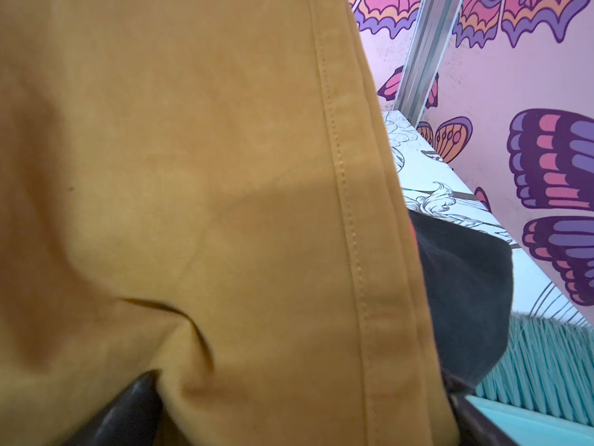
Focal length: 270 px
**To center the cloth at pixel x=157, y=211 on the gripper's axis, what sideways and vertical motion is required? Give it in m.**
Left 0.042 m, then up 0.056 m

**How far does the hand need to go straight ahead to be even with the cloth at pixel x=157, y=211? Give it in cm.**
Around 1.8 cm

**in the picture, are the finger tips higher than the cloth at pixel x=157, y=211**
No

